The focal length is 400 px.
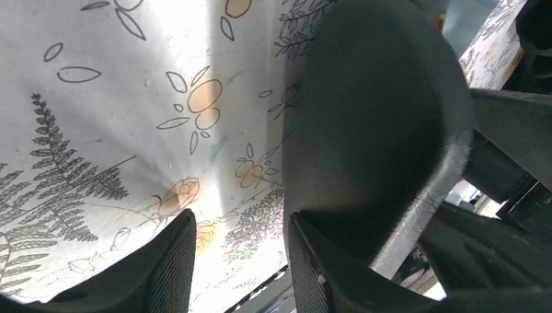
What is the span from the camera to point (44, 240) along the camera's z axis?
0.366 ft

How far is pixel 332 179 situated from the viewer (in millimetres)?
123

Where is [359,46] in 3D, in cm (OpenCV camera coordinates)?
(2.1, -2.8, 10.5)

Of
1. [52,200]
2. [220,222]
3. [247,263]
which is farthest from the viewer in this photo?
[247,263]

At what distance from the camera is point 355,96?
10.6cm

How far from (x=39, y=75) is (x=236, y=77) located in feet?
0.196

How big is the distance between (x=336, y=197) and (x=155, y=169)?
0.192 ft

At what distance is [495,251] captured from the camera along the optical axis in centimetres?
12.9

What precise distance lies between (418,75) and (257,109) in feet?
0.218

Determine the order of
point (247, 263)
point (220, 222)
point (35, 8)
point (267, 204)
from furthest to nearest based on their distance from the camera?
point (247, 263) > point (267, 204) > point (220, 222) > point (35, 8)

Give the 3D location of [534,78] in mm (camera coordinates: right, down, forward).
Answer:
(243, -73, 389)

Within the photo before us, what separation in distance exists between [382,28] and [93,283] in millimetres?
88

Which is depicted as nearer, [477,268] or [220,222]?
[477,268]

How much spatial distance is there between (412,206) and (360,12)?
0.052 metres

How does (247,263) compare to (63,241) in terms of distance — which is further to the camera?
(247,263)

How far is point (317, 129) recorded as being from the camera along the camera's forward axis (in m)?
0.127

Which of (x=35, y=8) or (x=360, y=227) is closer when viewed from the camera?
(x=35, y=8)

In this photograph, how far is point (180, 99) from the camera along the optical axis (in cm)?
11.5

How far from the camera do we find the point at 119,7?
0.085 meters

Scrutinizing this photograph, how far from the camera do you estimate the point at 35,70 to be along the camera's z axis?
8.0 centimetres

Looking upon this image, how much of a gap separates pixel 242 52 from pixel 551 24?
0.288 metres

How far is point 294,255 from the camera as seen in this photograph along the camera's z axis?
12.6 cm

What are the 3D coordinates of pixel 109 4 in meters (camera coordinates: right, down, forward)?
(-0.036, -0.033, 0.083)
